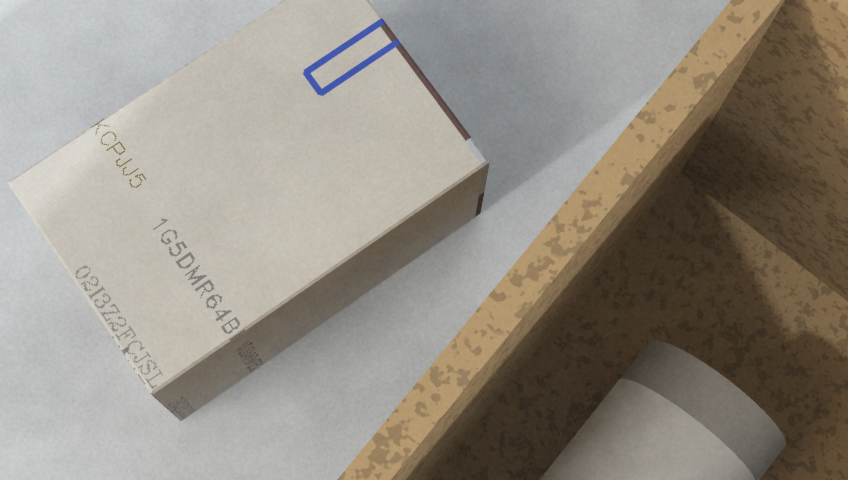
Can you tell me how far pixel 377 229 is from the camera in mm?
475

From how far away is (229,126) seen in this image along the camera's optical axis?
0.482 meters

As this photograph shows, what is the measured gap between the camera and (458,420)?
16.54 inches

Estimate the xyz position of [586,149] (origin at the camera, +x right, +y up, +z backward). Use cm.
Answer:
(5.3, 3.0, -54.7)

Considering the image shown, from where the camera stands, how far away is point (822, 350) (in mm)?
530

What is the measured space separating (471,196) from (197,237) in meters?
0.087

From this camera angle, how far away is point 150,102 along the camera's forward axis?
19.01 inches

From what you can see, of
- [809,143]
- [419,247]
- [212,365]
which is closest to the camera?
[809,143]

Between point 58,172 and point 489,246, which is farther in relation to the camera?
point 489,246

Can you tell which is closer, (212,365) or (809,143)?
(809,143)

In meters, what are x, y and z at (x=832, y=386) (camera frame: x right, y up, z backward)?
(0.129, -0.046, -0.527)

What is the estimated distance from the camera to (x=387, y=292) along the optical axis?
0.536m

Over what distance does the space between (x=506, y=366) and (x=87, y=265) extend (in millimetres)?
124

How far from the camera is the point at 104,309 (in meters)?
0.469

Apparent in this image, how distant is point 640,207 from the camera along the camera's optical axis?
1.557 feet

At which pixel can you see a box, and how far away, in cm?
(255, 194), 47.7 cm

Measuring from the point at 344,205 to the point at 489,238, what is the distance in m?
0.078

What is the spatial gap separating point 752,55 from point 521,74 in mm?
133
